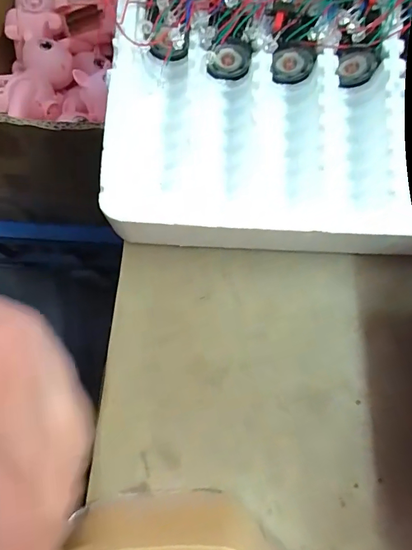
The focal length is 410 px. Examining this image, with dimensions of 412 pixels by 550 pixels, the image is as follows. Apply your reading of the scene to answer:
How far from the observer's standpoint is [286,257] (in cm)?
21.9

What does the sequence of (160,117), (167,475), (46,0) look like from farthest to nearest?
(46,0), (160,117), (167,475)

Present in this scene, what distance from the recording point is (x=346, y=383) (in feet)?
0.69

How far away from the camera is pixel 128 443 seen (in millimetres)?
207

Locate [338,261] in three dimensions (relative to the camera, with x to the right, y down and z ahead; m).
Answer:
(0.071, -0.007, 0.220)

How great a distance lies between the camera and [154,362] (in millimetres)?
213

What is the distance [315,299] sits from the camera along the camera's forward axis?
21.8 cm

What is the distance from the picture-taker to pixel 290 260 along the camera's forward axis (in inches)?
8.62

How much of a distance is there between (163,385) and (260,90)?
157 mm

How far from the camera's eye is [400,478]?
20.0cm

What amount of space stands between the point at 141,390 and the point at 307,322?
0.304ft

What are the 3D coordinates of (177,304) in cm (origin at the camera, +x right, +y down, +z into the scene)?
(-1.5, 1.5, 21.7)

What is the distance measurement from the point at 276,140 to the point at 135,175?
0.251ft

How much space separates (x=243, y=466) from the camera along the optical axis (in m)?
0.20

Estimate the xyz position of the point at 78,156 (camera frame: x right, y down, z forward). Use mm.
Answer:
(-108, -101, 351)

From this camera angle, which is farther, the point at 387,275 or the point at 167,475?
the point at 387,275

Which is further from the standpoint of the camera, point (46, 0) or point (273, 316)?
point (46, 0)

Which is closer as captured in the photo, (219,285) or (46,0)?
(219,285)

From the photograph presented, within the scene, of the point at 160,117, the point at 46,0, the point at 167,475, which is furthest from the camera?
the point at 46,0

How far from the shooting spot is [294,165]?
22.1 cm

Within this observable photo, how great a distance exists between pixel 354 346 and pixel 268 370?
0.151 ft

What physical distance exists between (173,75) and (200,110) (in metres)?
0.03

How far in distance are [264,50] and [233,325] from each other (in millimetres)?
141
